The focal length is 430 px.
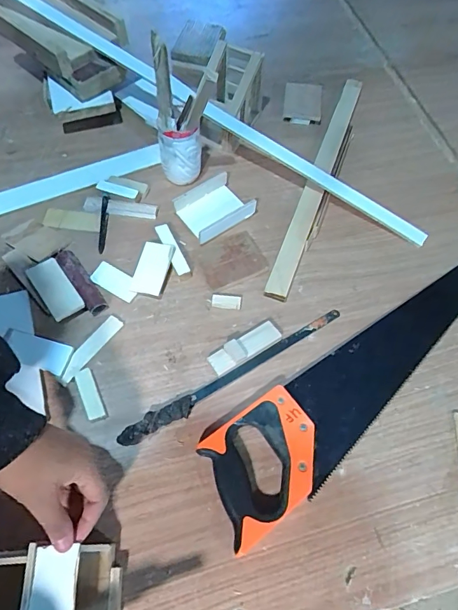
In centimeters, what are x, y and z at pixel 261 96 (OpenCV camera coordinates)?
(6.1, -39.2, 80.0)

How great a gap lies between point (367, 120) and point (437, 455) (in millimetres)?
561

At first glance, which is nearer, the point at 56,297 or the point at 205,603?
the point at 205,603

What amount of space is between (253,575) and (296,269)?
37.2cm

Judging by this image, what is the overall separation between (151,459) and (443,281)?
46.2cm

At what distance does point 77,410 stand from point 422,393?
16.42 inches

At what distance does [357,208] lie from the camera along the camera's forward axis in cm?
65.3

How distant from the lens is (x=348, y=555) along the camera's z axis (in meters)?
0.44

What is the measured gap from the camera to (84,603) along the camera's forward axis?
39.8cm

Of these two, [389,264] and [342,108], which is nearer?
[389,264]

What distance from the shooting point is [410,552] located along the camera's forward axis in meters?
0.45

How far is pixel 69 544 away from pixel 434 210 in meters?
0.65

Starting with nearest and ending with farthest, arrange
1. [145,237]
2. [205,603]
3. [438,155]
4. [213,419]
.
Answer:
[205,603] < [213,419] < [145,237] < [438,155]

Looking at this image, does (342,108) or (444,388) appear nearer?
(444,388)

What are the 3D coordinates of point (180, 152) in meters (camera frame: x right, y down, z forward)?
(-0.070, -0.221, 0.618)

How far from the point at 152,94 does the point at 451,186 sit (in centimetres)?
52.9

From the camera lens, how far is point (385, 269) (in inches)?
24.06

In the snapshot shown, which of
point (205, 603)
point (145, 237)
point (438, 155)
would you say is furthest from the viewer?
point (438, 155)

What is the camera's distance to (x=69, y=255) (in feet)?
1.93

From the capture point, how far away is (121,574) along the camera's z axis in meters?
0.42

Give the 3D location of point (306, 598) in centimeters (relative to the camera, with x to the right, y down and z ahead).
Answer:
(7.6, 29.0, 42.1)

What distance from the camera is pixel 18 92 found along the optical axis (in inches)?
31.12

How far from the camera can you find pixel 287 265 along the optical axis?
23.41 inches
